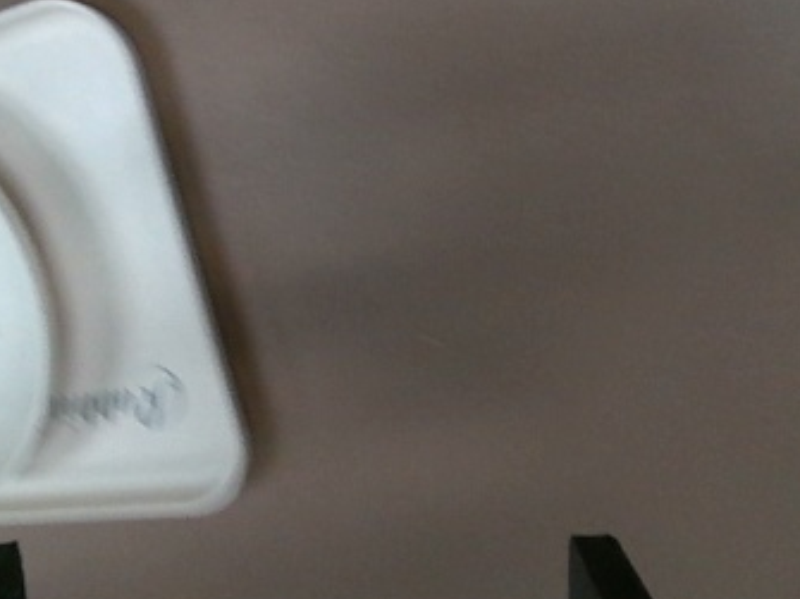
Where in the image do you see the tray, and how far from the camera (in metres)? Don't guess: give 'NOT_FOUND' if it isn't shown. (127, 192), 0.373 m
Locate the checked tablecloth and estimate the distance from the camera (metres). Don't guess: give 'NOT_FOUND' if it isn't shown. NOT_FOUND
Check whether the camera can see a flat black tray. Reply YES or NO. NO
